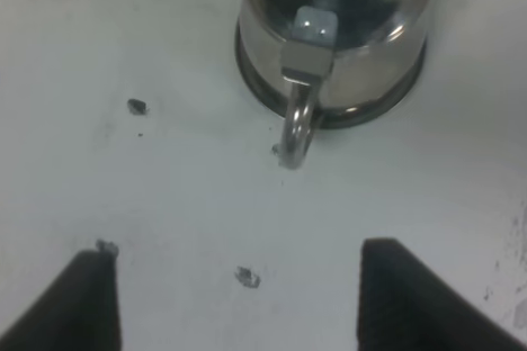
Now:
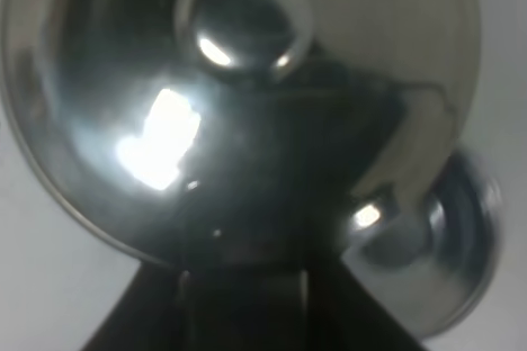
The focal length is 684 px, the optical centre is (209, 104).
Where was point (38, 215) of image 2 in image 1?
[46, 121]
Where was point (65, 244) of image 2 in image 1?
[72, 136]
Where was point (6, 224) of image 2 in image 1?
[23, 136]
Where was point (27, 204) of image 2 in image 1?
[35, 116]
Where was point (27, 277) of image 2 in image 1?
[50, 170]
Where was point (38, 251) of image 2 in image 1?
[53, 148]
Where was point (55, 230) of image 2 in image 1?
[61, 127]
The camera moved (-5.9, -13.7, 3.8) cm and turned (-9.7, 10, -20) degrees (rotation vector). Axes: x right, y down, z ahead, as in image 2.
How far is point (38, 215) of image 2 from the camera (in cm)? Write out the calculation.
In image 1: (46, 121)
Lens distortion: small
Corrected for the turn = (46, 121) rotated by (9.7, -10, 20) degrees = (-64, -79)
Parallax in y = -79 − 215 = -294 px
Pixels from centre = -79 − 104 = -183 px
Depth = (focal length × move down − pixels from centre × move ahead) / parallax = (684 × (-13.7) − (-183) × 3.8) / (-294) = (-9370.8 − (-695.4)) / (-294) = -8675.4 / (-294) = 29.5 cm
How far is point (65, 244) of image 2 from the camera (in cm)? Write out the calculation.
In image 1: (72, 136)
Lens distortion: small
Corrected for the turn = (72, 136) rotated by (9.7, -10, 20) degrees = (-41, -53)
Parallax in y = -53 − 244 = -297 px
Pixels from centre = -53 − 104 = -157 px
Depth = (focal length × move down − pixels from centre × move ahead) / parallax = (684 × (-13.7) − (-157) × 3.8) / (-297) = (-9370.8 − (-596.6)) / (-297) = -8774.2 / (-297) = 29.5 cm
